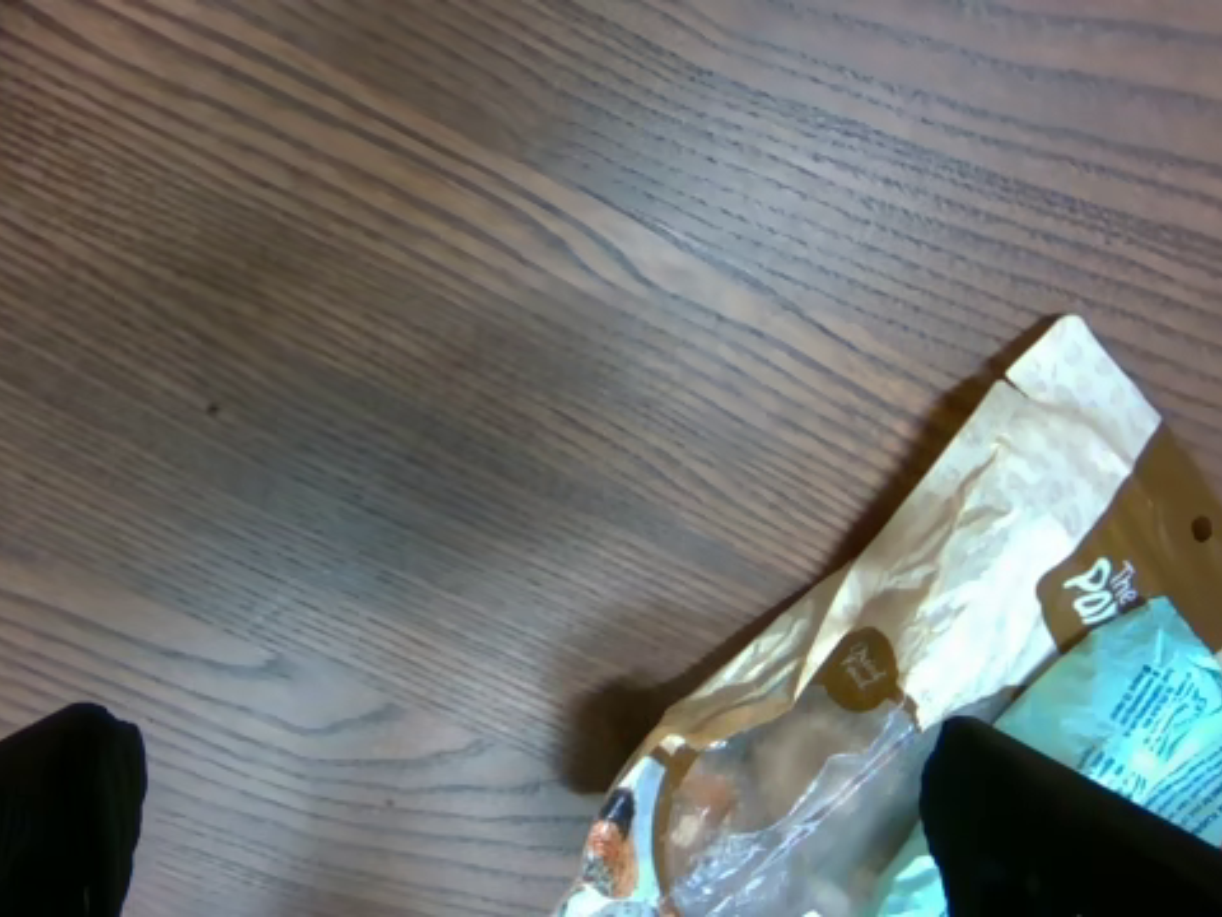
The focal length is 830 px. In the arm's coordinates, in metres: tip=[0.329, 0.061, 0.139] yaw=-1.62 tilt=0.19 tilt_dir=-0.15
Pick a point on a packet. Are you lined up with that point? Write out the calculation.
Packet: at (1062, 520)
Going straight down, the gripper lands at: (509, 444)
Error right in the image ≈ 0.148 m
Error up in the image ≈ -0.014 m
Image right, in the arm's axes = (cos(yaw), sin(yaw)) = (cos(-1.62), sin(-1.62)) = (-0.049, -0.999)
Image up, in the arm's axes = (-sin(yaw), cos(yaw)) = (0.999, -0.049)
Move = error right × image right + error up × image up = 0.148 × (-0.049, -0.999) + (-0.014) × (0.999, -0.049) = (-0.021, -0.147) m
New position = tip + move = (0.329, 0.061) + (-0.021, -0.147) = (0.308, -0.086) m
Distance to move = √((-0.021)² + (-0.147)²) = 0.148 m
Lined up (within 0.02 m)? 0.148 ≥ 0.02, so no
